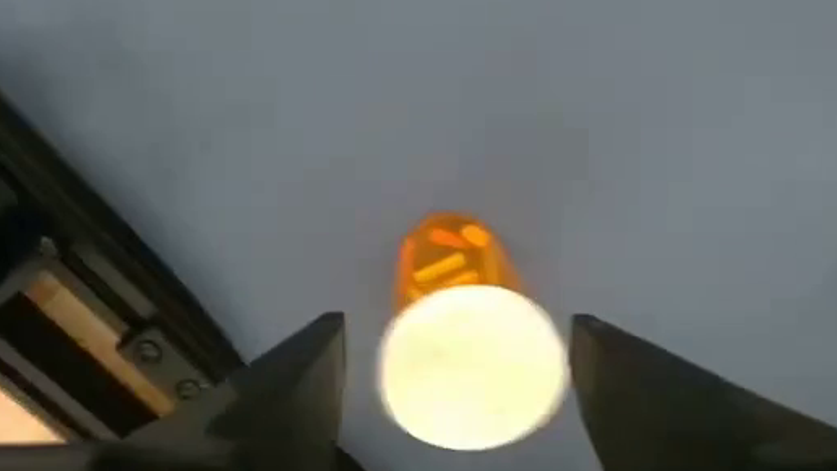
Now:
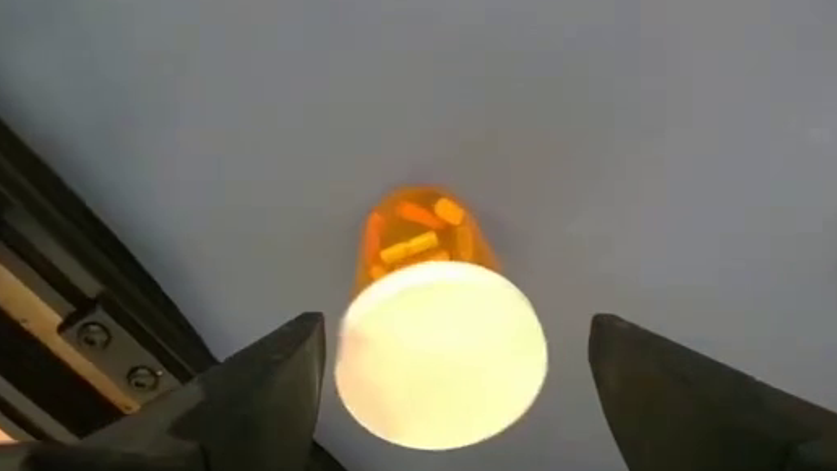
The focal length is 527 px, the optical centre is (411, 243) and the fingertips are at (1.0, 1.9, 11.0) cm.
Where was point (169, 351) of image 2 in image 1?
[212, 366]
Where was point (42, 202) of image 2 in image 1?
[104, 235]
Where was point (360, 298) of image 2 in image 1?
[399, 318]
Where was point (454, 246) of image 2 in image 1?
[481, 265]
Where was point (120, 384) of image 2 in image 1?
[170, 395]
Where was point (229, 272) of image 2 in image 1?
[267, 292]
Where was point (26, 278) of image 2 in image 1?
[89, 302]
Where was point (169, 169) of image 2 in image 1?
[214, 203]
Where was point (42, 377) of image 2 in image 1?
[98, 390]
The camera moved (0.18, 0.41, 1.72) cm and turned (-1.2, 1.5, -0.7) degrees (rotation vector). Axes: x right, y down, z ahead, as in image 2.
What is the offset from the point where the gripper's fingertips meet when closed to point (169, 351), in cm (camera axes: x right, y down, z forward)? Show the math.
In image 1: (212, 366)
Lens distortion: small
Corrected for the turn = (212, 366) rotated by (1.2, -1.5, 0.7) degrees = (196, 353)
Shift in x = 196 - 169 = 27 px
Pixels from centre = 196 - 411 = -215 px
Depth = (focal length × move right - pixels from centre × move ahead) / shift = (527 × 0.18 - (-215) × 1.72) / 27 = (94.86 - (-369.8)) / 27 = 464.66 / 27 = 17.2 cm
Right of the camera = (x - centre x) × depth / focal length = (169 - 411) × 17.2 / 527 = -7.9 cm
Down from the camera = (y - centre y) × depth / focal length = (351 - 243) × 17.2 / 527 = 3.5 cm
Offset = (right, down, depth) - fingertips = (-7.9, 3.5, 17.2) - (1.0, 1.9, 11.0) = (-8.9, 1.6, 6.2) cm
Between the fingers? no
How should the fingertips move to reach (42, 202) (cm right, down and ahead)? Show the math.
In image 1: (104, 235)
Lens distortion: small
Corrected for the turn = (104, 235) rotated by (1.2, -1.5, 0.7) degrees = (85, 220)
Shift in x = 85 - 42 = 43 px
Pixels from centre = 85 - 411 = -326 px
Depth = (focal length × move right - pixels from centre × move ahead) / shift = (527 × 0.18 - (-326) × 1.72) / 43 = (94.86 - (-560.72)) / 43 = 655.58 / 43 = 15.2 cm
Right of the camera ≈ -10.8 cm
Down from the camera ≈ -1.2 cm
Offset = (right, down, depth) - fingertips = (-10.8, -1.2, 15.2) - (1.0, 1.9, 11.0) = (-11.8, -3.1, 4.2) cm
Between the fingers? no
